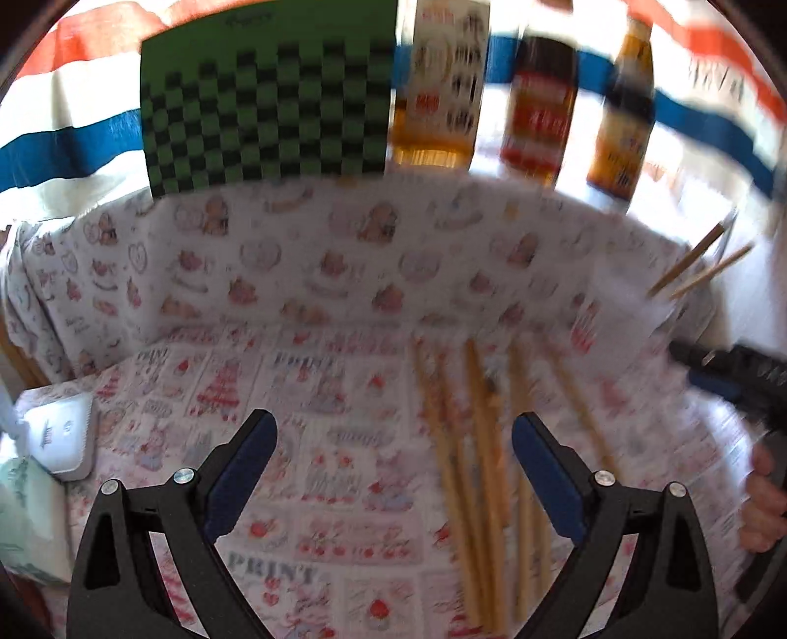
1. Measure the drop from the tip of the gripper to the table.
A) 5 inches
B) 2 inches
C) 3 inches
C) 3 inches
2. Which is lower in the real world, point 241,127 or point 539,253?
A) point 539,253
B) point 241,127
A) point 539,253
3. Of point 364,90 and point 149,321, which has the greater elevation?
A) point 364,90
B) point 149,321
A) point 364,90
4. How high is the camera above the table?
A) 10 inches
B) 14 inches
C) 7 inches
C) 7 inches
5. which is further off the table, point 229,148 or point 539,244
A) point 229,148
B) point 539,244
A) point 229,148
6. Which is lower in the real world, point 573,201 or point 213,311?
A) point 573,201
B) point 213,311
B) point 213,311
